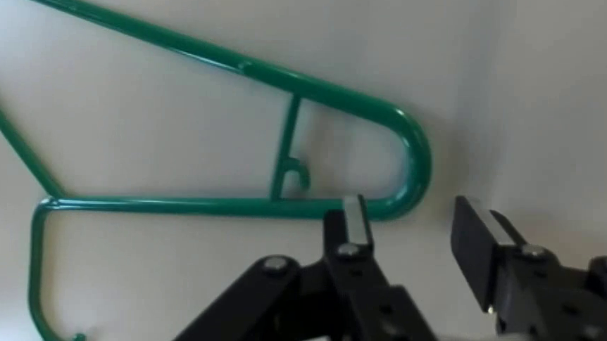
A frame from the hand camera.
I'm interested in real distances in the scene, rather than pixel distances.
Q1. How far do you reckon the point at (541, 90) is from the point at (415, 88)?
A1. Approximately 4.3 cm.

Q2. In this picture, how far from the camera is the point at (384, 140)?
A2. Approximately 18.6 cm.

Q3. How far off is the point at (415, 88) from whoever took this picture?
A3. Approximately 17.7 cm.

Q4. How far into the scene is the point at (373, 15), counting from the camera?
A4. Approximately 18.2 cm.

